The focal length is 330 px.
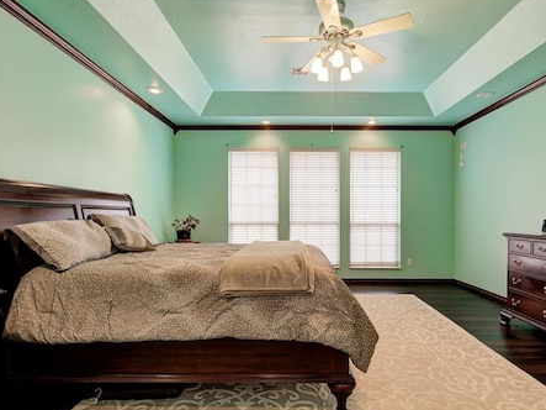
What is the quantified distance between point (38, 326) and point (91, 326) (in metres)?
0.30

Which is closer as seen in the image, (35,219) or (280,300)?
(280,300)

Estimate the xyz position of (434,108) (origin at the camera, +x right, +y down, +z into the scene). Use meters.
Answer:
(2.46, -1.46, 4.94)

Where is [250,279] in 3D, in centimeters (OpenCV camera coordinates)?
(-13, 44, 194)

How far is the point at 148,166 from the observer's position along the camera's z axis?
15.7 feet

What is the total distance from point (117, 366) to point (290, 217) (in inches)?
155

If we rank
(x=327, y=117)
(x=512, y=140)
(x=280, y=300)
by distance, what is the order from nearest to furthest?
(x=280, y=300) < (x=512, y=140) < (x=327, y=117)

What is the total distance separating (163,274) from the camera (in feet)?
6.71

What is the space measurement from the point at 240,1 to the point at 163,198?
3.22m

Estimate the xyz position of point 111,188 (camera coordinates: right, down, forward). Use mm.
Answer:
(-1798, -178, 3814)

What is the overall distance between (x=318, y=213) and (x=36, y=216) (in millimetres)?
4059

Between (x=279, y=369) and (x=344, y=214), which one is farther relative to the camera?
(x=344, y=214)

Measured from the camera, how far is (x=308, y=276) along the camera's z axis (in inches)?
76.0

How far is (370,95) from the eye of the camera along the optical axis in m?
5.03

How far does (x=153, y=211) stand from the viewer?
4.92 metres

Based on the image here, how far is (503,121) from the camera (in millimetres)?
4347

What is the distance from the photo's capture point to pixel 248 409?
1996 mm

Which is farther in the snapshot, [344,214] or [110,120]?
[344,214]

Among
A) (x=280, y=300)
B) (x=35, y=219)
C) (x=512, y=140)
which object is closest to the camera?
(x=280, y=300)

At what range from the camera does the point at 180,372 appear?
2016 mm

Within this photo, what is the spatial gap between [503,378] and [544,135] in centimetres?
285

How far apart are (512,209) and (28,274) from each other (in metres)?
5.05

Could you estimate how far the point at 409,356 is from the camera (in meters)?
2.67
